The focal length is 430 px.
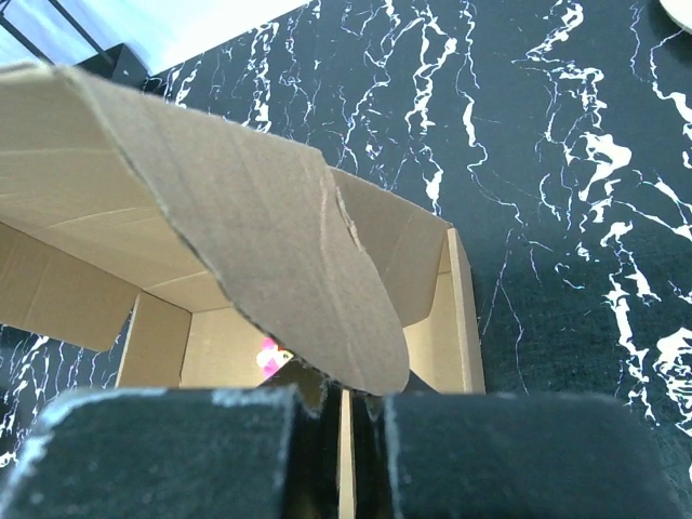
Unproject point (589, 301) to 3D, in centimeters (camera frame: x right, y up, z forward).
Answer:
(15.0, -2.3, 26.4)

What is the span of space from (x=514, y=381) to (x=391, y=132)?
0.801 feet

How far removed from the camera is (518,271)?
29.0 centimetres

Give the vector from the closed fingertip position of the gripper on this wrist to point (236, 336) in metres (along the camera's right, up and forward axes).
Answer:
(-0.091, -0.040, 0.196)

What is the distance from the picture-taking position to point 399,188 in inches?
14.31

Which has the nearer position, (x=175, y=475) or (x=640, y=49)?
(x=175, y=475)

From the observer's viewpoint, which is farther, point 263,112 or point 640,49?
point 263,112

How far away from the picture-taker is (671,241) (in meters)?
0.258

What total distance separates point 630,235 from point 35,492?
0.315 metres

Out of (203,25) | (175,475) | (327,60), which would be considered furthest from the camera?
(203,25)

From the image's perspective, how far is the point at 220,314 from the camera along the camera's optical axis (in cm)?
36.3

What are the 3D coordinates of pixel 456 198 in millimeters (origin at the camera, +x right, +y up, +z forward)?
(84, 52, 335)

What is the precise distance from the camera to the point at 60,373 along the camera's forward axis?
1.493 ft

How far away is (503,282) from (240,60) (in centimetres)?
47.1

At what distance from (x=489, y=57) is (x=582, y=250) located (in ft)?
0.682

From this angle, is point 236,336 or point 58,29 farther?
point 58,29

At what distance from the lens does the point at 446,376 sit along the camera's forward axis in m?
0.264

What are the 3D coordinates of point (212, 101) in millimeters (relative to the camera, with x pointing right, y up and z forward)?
(-181, 214, 552)

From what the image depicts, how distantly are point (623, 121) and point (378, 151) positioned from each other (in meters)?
0.192

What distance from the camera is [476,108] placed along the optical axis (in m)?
0.364

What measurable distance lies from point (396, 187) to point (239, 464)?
34.7cm

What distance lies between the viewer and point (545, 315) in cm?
27.2

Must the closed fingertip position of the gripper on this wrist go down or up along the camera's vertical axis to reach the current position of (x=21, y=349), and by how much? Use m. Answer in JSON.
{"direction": "down", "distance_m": 0.084}

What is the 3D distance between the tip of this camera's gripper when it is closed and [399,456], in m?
0.118

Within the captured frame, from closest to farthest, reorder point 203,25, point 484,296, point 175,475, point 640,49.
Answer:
point 175,475 → point 484,296 → point 640,49 → point 203,25

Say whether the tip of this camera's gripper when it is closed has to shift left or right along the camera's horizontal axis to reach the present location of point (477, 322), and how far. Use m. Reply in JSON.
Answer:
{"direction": "right", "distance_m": 0.088}

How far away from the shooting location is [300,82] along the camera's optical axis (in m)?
0.487
